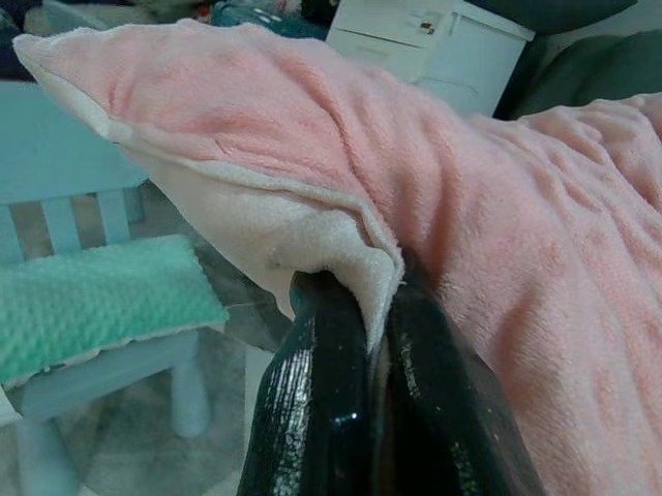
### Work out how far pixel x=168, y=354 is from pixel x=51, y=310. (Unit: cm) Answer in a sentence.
The real-world distance between pixel x=168, y=354 and pixel x=51, y=310 is approximately 20.2 cm.

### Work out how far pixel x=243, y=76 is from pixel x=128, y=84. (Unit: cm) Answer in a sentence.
The real-world distance between pixel x=243, y=76 and pixel x=128, y=84 is approximately 3.9 cm.

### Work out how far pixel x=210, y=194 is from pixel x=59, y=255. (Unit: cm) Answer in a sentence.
The real-world distance between pixel x=210, y=194 and pixel x=59, y=255 is approximately 85.0 cm.

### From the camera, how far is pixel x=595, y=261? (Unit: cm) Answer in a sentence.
Pixel x=595, y=261 lies at roughly 10.8 cm from the camera.

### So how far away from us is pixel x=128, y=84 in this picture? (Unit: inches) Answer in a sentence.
Seen from the camera, pixel x=128, y=84 lies at a depth of 5.1 in.

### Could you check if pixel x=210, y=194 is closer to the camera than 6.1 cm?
no

